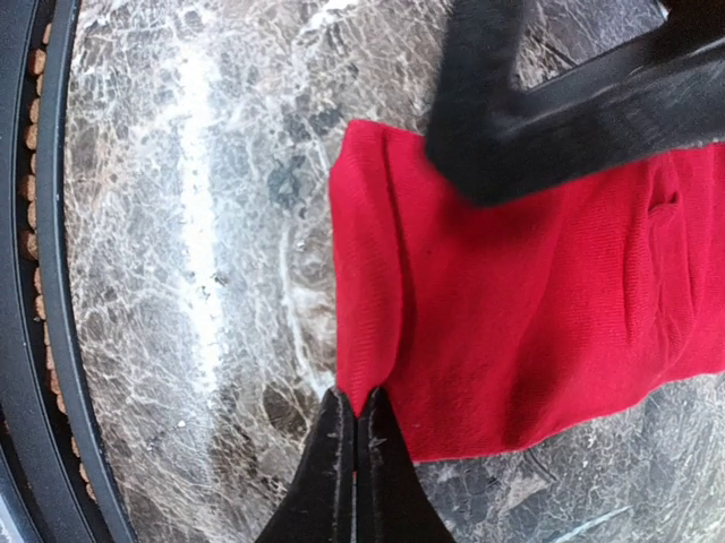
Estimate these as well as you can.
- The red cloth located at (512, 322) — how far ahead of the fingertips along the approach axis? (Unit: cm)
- 2.0 centimeters
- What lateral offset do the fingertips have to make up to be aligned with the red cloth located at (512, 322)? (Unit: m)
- right: 0.040 meters
